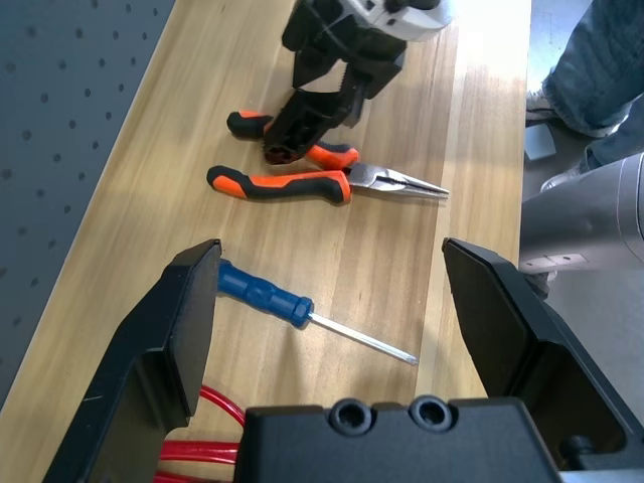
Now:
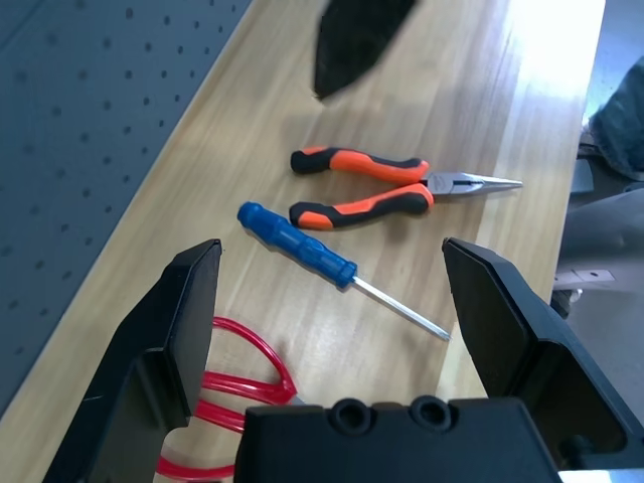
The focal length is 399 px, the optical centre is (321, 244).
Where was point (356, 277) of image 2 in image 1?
[312, 313]
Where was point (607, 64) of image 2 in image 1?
[552, 25]
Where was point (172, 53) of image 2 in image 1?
[77, 100]
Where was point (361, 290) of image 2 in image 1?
[319, 325]
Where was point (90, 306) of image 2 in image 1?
[31, 389]
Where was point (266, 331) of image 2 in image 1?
[225, 385]
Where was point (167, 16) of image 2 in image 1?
[61, 62]
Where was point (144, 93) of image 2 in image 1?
[50, 149]
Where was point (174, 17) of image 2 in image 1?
[70, 61]
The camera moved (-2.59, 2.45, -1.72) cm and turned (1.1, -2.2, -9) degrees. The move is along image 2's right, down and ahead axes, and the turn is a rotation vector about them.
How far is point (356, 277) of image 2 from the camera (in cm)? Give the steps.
Match in image 1: (312, 313)
Lens distortion: small
Without the rotation = (312, 313) rotated by (-1.1, 2.2, 9) degrees = (316, 320)
Shift in y = 320 - 277 = 43 px
Pixels from centre = 320 - 244 = 76 px
Depth = (focal length · move down - pixels from centre · move ahead) / shift = (399 · 2.45 - 76 · (-1.72)) / 43 = (977.55 - (-130.72)) / 43 = 1108.27 / 43 = 25.8 cm
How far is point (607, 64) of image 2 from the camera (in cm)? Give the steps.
Match in image 1: (552, 25)
Lens distortion: small
Without the rotation = (552, 25) rotated by (-1.1, 2.2, 9) degrees = (602, 70)
Shift in y = 70 - 64 = 6 px, too small to triangulate
Depth ≈ 127.4 cm
